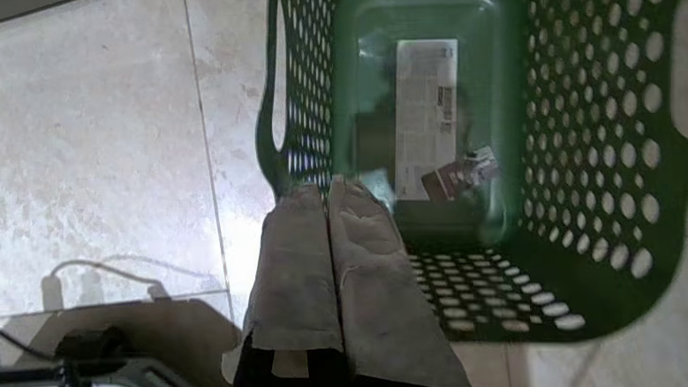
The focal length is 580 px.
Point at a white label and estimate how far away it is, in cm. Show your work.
Position in the image: (422, 142)
Endpoints: (426, 40), (426, 199)
Size in the image = 199 - 40 = 159 px
Real size ~ 18.3 cm
Depth = focal length * real size / size in the image = 580 * 18.3 / 159 = 66.8 cm
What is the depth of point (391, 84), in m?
0.675
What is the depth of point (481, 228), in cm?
66.9
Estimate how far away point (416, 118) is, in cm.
67.4
